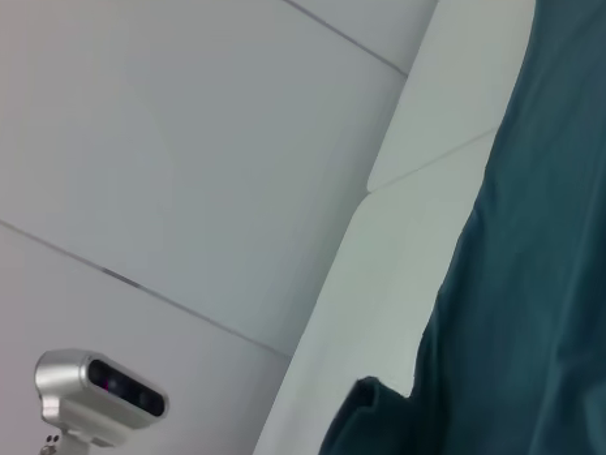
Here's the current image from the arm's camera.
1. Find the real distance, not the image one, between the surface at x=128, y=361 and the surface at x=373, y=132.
0.419 metres
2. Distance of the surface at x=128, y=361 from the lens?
0.919 metres
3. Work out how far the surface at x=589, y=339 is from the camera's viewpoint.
0.401 metres
